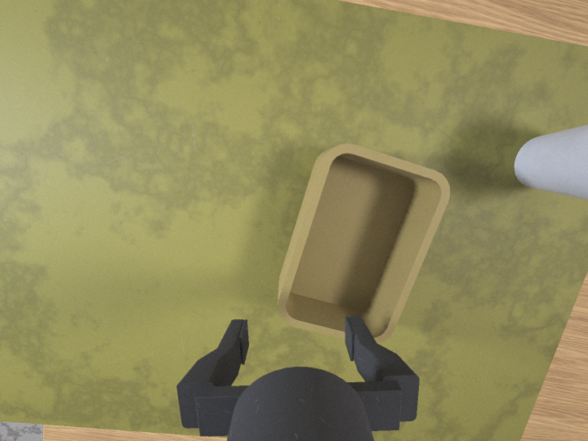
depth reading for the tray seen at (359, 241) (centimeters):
24.5
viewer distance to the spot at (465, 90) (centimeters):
22.3
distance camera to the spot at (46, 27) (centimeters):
20.2
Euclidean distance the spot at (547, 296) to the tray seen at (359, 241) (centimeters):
21.4
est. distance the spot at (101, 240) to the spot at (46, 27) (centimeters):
17.8
